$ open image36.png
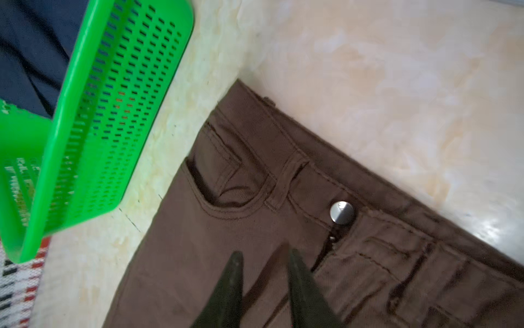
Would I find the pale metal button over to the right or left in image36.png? Right
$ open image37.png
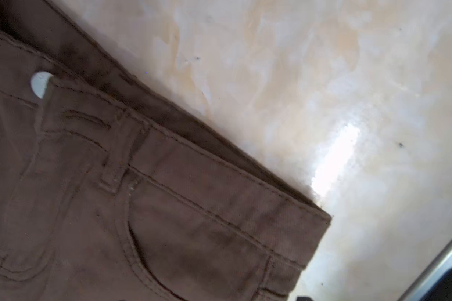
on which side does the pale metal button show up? Left
